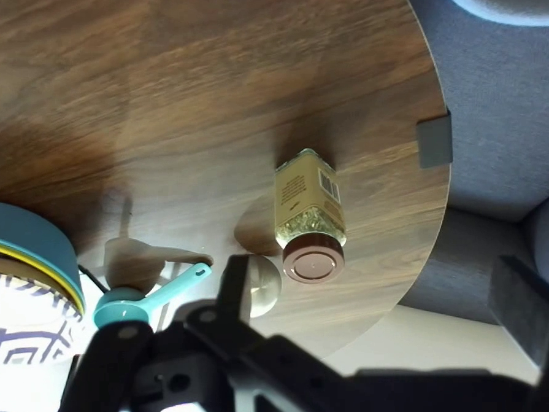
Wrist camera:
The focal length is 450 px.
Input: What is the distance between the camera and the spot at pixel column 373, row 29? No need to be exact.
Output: ~308 mm.
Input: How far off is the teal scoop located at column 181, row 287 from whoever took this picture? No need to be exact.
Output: ~483 mm.
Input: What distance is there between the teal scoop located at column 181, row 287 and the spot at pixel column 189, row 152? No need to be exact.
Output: ~169 mm.
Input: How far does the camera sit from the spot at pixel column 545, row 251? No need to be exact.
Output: ~1327 mm.
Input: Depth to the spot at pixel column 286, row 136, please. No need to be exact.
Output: ~369 mm.
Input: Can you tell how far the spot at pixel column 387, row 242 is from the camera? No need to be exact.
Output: ~463 mm.
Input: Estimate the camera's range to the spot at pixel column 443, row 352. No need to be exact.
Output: ~1405 mm.
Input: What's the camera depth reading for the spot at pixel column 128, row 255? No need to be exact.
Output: ~474 mm.
